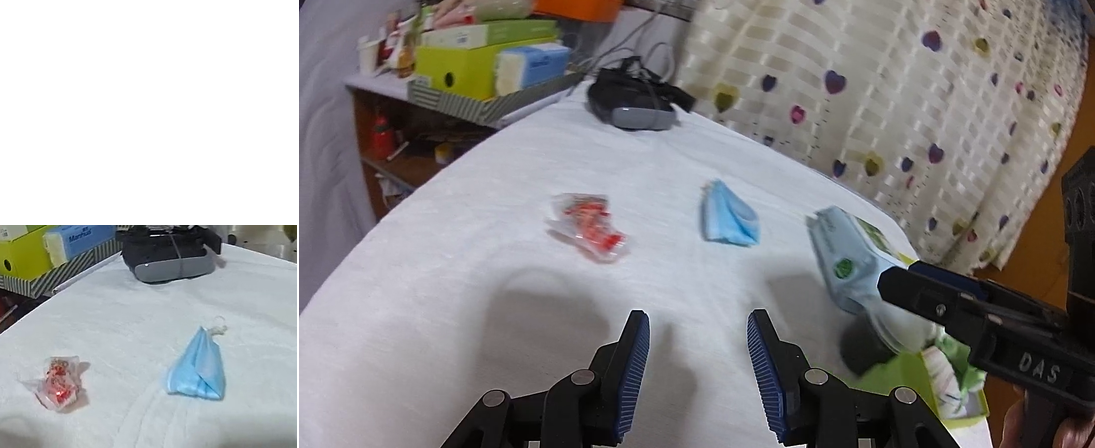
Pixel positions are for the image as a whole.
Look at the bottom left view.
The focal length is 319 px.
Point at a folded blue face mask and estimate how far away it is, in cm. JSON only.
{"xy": [197, 372], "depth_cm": 29.6}
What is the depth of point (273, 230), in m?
0.603
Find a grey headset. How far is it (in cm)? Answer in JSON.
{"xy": [171, 256], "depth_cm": 45.6}
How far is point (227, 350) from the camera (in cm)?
35.5
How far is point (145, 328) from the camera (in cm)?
39.6
